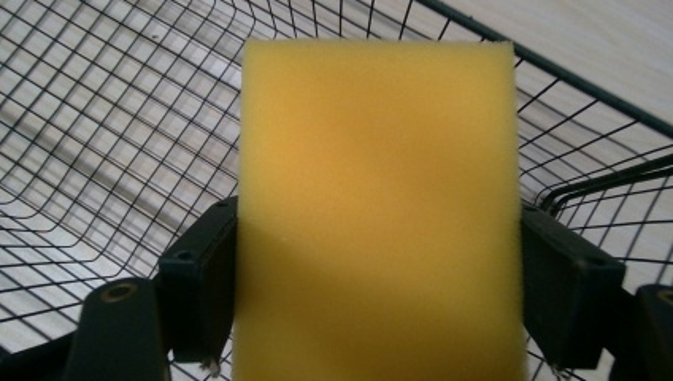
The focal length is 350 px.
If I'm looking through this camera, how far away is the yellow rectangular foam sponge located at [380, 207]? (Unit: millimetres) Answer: I'd estimate 79 mm.
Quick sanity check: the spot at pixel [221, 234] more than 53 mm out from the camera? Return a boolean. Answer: True
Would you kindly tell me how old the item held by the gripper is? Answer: Can't tell from the photo
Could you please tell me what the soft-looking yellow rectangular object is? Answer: A sponge
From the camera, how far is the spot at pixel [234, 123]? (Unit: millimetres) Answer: 176 mm.
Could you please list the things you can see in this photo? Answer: Yellow sponge, black gripper fingers, dark wire basket, pale surface
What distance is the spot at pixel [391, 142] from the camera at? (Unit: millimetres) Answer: Roughly 80 mm.
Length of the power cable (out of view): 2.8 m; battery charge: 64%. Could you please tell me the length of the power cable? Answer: The power cable is 2.8 m long.
